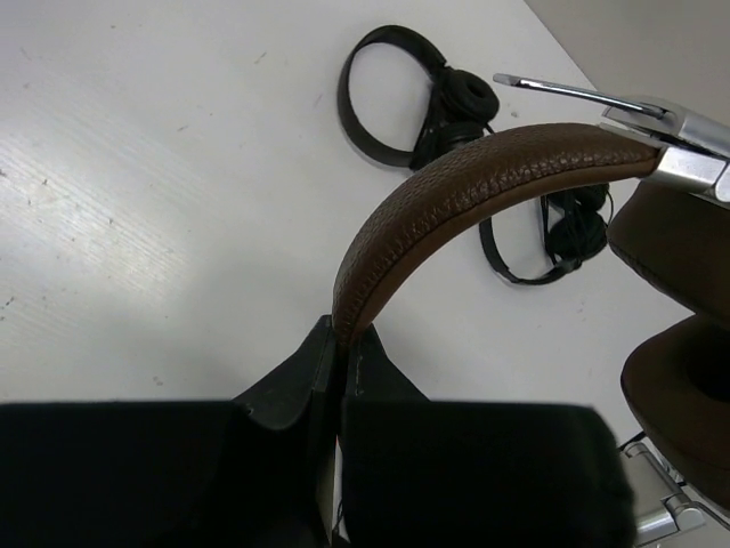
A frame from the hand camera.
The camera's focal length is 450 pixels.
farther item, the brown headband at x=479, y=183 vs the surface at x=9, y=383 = The surface at x=9, y=383
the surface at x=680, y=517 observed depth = 5.8 inches
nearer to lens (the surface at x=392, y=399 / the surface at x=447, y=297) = The surface at x=392, y=399
